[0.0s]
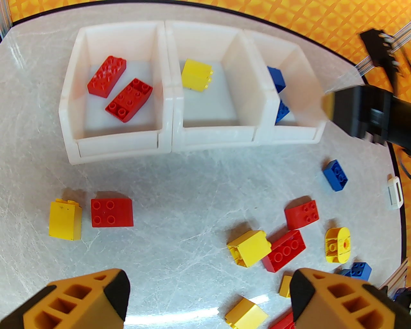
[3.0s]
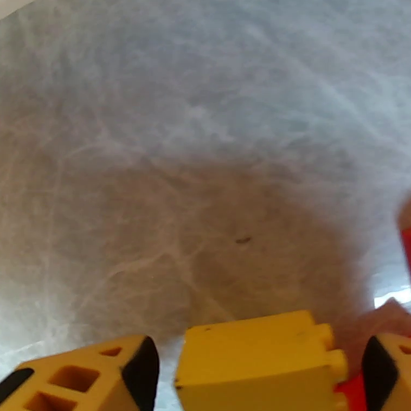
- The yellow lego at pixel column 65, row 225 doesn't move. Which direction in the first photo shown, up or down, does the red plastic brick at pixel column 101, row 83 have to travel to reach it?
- Down
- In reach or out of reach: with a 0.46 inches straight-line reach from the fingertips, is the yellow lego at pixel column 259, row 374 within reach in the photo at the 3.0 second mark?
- No
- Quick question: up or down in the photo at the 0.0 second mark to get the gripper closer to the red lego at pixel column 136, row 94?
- Up
